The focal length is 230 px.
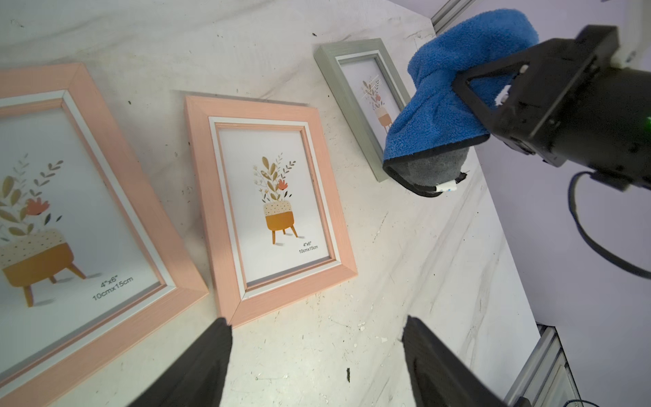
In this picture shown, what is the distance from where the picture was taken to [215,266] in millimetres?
196

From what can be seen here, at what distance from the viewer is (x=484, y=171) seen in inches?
20.97

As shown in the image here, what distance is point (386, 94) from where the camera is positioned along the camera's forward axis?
39.0 centimetres

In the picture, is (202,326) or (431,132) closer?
(202,326)

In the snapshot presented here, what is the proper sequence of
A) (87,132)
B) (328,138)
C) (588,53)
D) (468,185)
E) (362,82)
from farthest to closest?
(468,185) → (362,82) → (328,138) → (87,132) → (588,53)

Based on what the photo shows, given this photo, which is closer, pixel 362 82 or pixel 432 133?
pixel 432 133

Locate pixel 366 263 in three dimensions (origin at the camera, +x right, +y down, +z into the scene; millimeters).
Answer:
(51, 70, 288)

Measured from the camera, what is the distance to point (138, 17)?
0.215 m

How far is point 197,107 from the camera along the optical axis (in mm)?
215

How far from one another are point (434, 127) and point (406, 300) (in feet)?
0.685

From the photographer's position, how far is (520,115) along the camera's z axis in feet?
0.528

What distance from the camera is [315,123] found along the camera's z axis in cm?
28.1

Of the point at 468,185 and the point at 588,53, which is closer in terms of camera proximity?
the point at 588,53

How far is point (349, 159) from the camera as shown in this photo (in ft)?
1.022

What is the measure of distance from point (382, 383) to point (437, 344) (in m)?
0.240

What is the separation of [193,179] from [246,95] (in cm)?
10.9

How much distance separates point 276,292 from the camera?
21.9cm

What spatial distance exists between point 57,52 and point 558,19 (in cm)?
72.8

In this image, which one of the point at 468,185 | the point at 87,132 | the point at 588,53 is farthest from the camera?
the point at 468,185

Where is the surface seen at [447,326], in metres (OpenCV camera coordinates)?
(0.177, 0.167, 0.338)

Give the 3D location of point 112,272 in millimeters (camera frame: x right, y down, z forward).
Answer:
(-155, 47, 165)

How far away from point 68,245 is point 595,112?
1.175ft
